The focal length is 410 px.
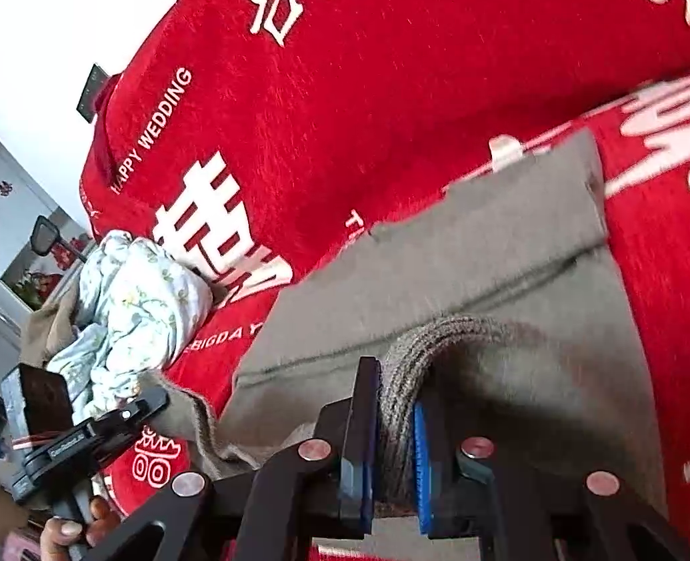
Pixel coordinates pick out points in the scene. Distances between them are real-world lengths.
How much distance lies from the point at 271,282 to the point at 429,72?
0.49 metres

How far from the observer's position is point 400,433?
95 mm

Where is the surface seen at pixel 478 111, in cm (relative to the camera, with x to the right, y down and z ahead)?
(14.8, -19.2, 42.0)

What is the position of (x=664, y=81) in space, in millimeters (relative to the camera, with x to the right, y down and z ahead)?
(349, -222, 313)

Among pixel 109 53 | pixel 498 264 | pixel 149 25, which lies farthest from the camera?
pixel 109 53

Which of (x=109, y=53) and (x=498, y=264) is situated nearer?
(x=498, y=264)

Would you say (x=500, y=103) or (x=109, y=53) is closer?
(x=500, y=103)

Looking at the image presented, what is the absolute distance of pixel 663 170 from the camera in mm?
229

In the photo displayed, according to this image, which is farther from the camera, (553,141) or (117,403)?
(117,403)

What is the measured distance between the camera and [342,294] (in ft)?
1.46

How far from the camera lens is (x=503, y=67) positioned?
0.37 meters

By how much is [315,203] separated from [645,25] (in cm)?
50.4

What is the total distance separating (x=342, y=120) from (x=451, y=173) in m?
0.16

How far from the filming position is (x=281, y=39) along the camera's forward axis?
0.51 meters

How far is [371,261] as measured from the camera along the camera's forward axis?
46.1cm

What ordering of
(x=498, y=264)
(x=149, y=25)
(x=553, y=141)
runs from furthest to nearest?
(x=149, y=25) → (x=553, y=141) → (x=498, y=264)

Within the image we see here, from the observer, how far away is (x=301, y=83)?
1.712 feet

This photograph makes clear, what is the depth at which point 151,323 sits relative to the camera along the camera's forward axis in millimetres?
801

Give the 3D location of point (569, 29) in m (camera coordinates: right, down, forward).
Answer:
(0.223, -0.258, 0.316)

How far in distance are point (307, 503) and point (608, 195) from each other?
29.7 cm

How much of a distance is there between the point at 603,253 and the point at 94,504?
42.5cm

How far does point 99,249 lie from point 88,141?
0.59 metres

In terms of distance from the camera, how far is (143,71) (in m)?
0.68
